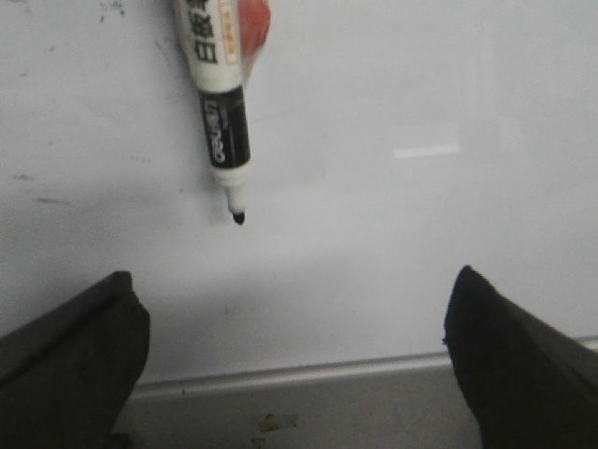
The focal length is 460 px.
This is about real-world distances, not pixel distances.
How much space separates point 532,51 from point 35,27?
6.94 inches

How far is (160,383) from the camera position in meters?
0.286

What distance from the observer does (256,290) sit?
0.805 ft

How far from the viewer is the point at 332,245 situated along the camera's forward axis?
23.0 cm

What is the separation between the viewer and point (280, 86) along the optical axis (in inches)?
6.85

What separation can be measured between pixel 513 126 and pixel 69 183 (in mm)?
187

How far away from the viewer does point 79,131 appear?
0.583ft

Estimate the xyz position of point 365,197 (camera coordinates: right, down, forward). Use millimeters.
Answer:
(31, -3, 211)

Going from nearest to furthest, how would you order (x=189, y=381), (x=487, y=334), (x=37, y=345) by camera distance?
(x=37, y=345), (x=487, y=334), (x=189, y=381)

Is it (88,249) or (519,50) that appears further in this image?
(88,249)

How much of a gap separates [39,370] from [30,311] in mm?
199

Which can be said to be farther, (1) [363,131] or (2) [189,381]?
(2) [189,381]

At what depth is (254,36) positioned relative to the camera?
135mm

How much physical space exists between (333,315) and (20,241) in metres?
0.164

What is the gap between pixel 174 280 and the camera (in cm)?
23.4

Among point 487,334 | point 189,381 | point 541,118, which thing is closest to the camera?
point 487,334

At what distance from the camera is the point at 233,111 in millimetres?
137

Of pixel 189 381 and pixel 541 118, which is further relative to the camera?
pixel 189 381

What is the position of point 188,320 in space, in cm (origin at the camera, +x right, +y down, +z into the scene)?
(-6.1, 6.4, 25.3)

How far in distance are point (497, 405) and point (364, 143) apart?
121 millimetres

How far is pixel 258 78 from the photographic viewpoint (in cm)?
17.1

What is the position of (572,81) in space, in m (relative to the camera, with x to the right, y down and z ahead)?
(0.108, -0.048, 0.183)

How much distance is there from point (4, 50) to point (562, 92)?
20.8 cm
